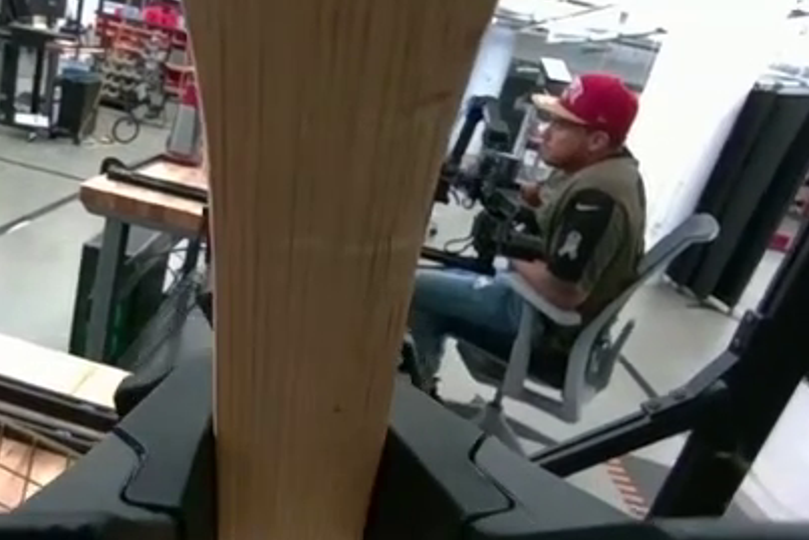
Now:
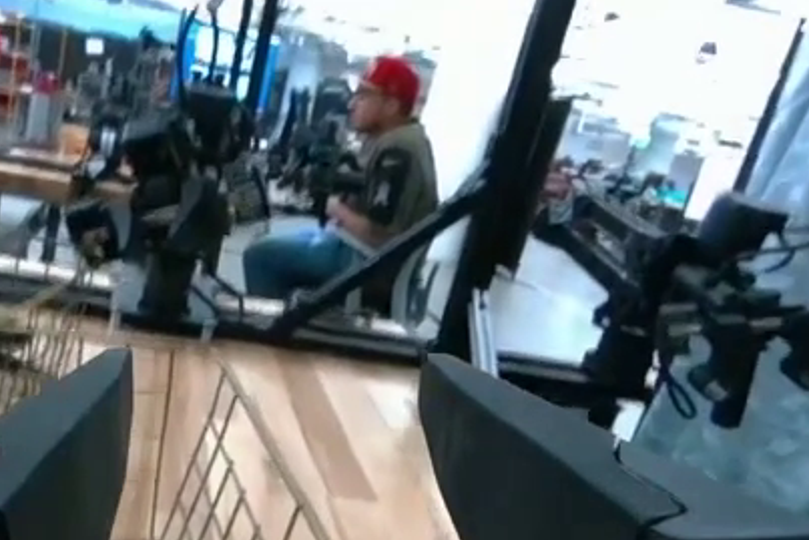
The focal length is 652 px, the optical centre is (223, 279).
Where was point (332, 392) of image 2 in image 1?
out of view
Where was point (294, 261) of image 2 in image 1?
[450, 302]
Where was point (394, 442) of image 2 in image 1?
out of view
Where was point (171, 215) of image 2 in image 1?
hidden
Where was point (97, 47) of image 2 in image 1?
hidden
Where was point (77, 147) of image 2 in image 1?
hidden
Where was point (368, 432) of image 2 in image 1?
out of view
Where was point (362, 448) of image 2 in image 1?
out of view
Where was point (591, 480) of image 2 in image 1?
on the gripper
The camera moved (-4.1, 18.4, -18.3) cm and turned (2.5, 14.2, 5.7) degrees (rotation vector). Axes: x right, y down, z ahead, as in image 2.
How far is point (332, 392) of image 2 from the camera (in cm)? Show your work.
Match in image 1: out of view, so can't triangulate
Estimated depth ≈ 70.4 cm
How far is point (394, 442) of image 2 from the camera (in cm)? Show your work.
Match in image 1: out of view, so can't triangulate
Estimated depth ≈ 61.6 cm
